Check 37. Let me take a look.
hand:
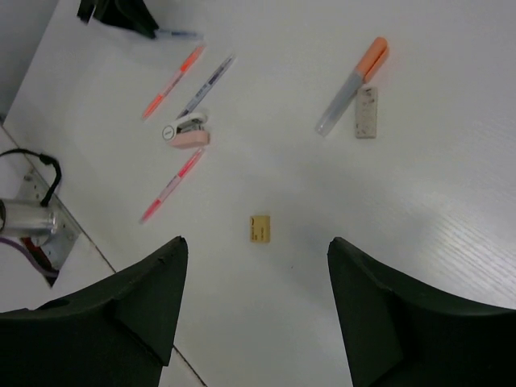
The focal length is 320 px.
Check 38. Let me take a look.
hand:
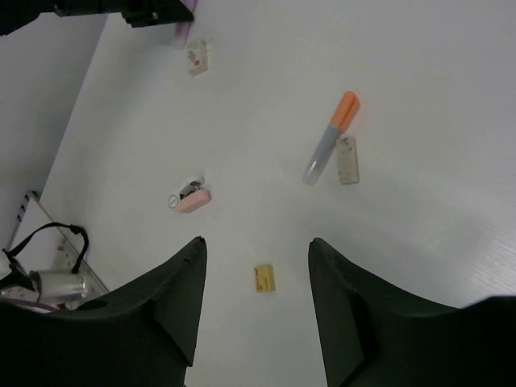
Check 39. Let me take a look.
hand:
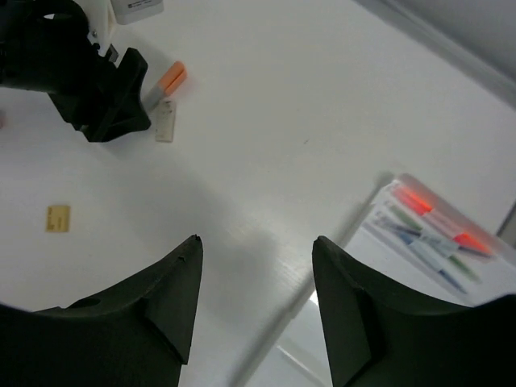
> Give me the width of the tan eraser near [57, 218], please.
0.028 m.
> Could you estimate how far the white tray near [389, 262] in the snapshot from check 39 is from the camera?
0.396 m.
